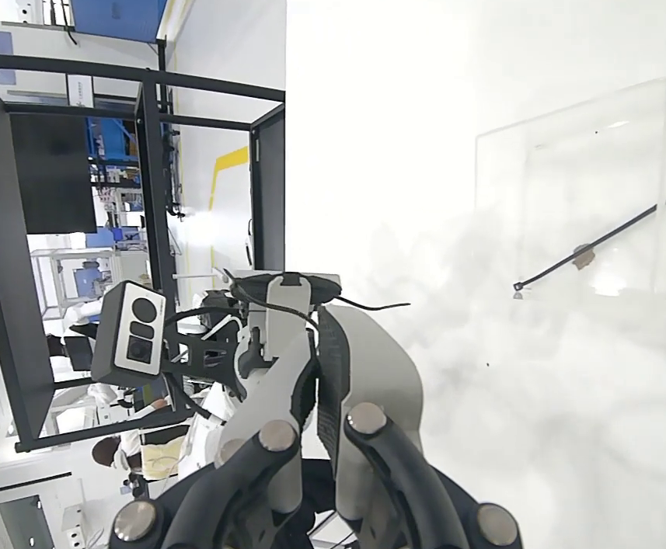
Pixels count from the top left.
For this photo, is the point at (357,246) or the point at (309,156) closer to the camera?
The point at (357,246).
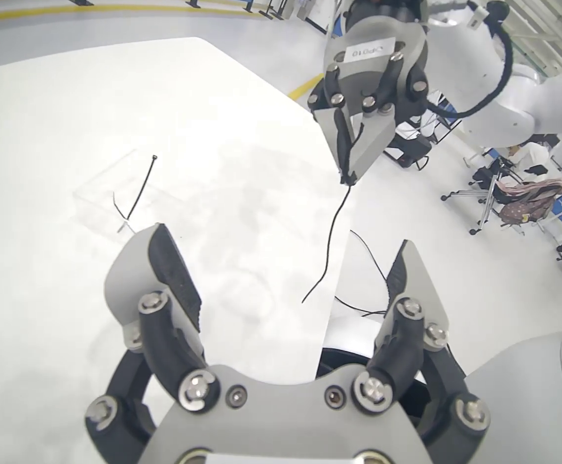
For this photo, is the point at (199,287) or the point at (359,154) closer to the camera?
The point at (359,154).
